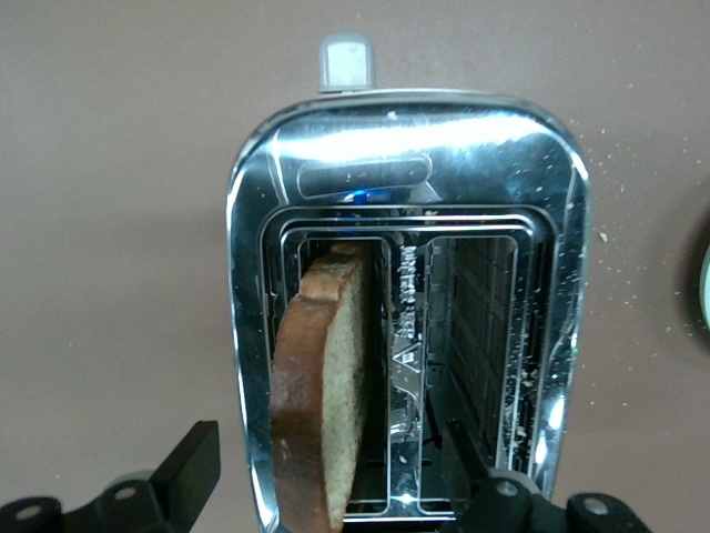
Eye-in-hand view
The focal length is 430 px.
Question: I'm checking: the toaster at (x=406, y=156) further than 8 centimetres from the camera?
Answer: Yes

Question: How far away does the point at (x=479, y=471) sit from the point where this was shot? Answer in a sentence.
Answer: That's 11.8 centimetres.

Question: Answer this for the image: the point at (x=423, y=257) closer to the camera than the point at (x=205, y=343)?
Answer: Yes

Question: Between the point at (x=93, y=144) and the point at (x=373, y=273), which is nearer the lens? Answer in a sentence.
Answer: The point at (x=373, y=273) is closest.

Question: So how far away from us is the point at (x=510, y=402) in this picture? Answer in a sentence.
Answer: The point at (x=510, y=402) sits about 19.2 centimetres away.

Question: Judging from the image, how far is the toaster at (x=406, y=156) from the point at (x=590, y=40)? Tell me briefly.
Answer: Roughly 25.3 centimetres in a straight line.

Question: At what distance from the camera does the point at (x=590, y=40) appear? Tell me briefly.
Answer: Somewhere near 31.4 centimetres.

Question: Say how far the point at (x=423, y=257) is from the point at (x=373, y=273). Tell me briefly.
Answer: Around 4.4 centimetres.

